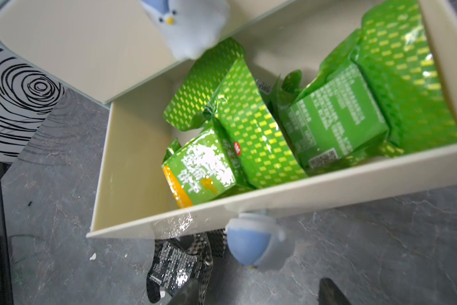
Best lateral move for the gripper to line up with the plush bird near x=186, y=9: left.
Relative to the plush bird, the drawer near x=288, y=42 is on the right in the image.
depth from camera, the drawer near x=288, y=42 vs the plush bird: farther
